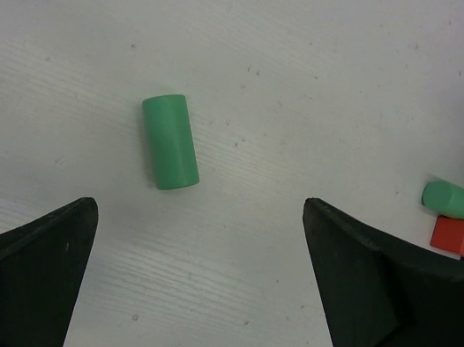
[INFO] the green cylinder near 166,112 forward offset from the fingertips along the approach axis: 9 centimeters.
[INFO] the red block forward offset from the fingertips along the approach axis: 7 centimeters.
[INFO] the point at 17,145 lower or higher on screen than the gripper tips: Higher.
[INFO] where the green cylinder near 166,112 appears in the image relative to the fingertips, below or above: Above.
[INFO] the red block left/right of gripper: Right.
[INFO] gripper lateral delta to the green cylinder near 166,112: 2 centimeters to the left.
